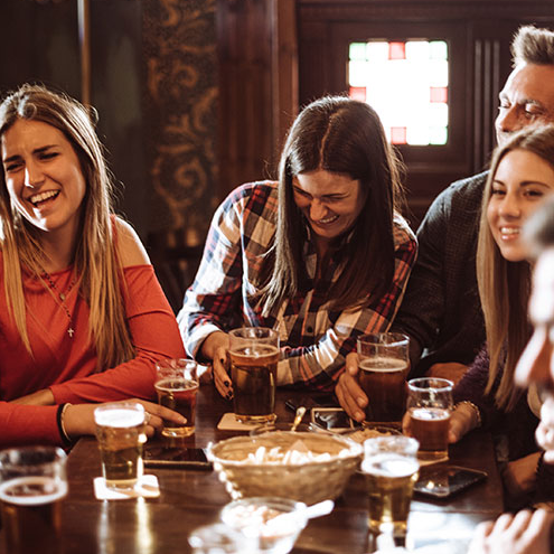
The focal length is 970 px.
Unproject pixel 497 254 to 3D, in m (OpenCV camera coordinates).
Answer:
(0.48, -0.05, 2.14)

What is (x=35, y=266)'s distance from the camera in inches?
88.8

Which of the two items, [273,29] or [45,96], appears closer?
[45,96]

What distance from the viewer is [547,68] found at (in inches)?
110

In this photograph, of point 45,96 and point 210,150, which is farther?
point 210,150

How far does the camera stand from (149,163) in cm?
555

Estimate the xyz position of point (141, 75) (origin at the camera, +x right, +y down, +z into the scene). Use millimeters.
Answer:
(-760, -1130, 5433)

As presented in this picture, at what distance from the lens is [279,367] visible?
2.26m

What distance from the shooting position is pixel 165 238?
384 cm

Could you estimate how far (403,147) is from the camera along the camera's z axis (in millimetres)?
5694

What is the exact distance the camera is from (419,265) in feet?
8.86

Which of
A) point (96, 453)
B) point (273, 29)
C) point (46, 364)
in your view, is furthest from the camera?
point (273, 29)

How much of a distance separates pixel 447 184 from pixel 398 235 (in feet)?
10.6

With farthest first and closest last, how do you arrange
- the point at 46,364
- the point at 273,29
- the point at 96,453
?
the point at 273,29, the point at 46,364, the point at 96,453

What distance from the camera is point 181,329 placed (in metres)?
2.63

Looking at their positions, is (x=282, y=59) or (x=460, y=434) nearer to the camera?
(x=460, y=434)

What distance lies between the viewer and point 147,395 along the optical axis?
7.19ft

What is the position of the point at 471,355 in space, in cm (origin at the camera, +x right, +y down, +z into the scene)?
(52, 21, 263)

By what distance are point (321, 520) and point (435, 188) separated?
14.2 feet

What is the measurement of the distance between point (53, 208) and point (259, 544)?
45.3 inches

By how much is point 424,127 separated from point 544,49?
2886mm

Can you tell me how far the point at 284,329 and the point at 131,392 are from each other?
0.52 meters

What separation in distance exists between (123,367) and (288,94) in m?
3.40
